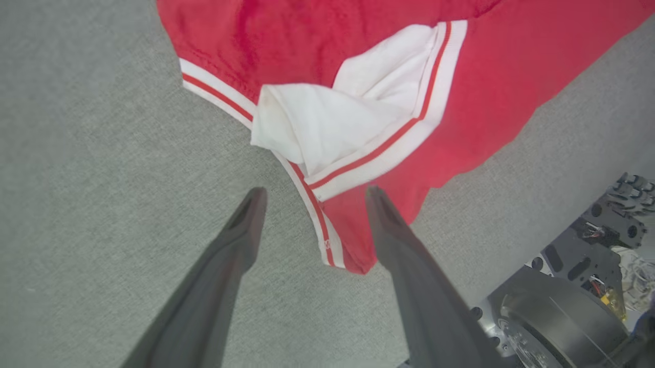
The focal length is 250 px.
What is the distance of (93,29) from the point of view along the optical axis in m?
0.16

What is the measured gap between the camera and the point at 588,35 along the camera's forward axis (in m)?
0.18

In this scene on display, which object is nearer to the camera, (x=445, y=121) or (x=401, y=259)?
(x=401, y=259)

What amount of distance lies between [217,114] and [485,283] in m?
0.26

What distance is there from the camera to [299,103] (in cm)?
14.5

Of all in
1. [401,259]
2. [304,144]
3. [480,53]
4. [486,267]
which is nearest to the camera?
[401,259]

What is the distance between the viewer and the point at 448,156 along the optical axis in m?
0.16

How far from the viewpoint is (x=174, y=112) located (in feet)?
0.53

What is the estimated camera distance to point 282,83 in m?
0.16

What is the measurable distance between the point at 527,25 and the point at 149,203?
11.70 inches

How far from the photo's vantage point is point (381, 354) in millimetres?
202

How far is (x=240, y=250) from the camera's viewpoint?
77 mm

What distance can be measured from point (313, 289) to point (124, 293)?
0.13 meters

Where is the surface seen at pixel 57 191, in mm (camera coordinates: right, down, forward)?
(-183, 11, 159)

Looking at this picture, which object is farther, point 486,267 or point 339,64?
point 486,267

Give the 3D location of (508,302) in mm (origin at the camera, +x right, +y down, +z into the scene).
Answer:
(300, 212, 402)

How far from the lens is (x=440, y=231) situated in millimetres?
193

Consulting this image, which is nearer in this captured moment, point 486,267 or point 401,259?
point 401,259

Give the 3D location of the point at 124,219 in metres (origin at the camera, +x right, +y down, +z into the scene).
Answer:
(-0.136, 0.029, 0.162)

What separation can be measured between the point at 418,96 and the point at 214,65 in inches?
5.13

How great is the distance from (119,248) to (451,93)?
0.25 metres

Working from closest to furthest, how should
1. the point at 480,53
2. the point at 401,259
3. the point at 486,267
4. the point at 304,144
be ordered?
the point at 401,259
the point at 304,144
the point at 480,53
the point at 486,267

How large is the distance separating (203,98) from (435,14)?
168 millimetres
